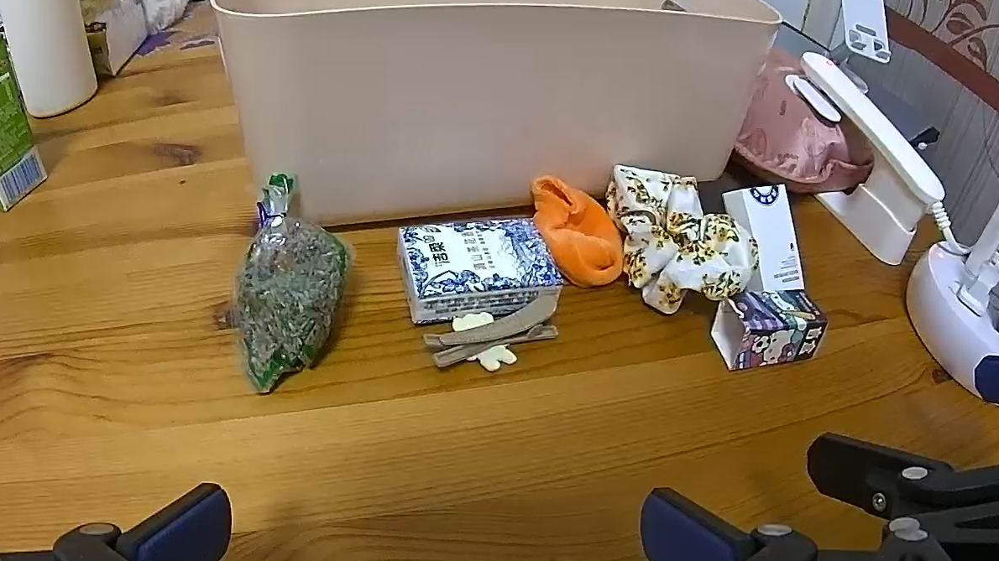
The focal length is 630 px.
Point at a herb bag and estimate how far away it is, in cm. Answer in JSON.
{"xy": [287, 298], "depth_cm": 23.4}
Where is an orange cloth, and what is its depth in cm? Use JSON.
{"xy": [577, 231], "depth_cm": 30.1}
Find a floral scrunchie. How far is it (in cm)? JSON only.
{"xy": [677, 251], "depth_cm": 26.5}
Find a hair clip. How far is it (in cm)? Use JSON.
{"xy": [493, 344], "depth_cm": 25.6}
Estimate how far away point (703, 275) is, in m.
0.253
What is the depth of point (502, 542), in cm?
20.2
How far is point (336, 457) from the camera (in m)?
0.223
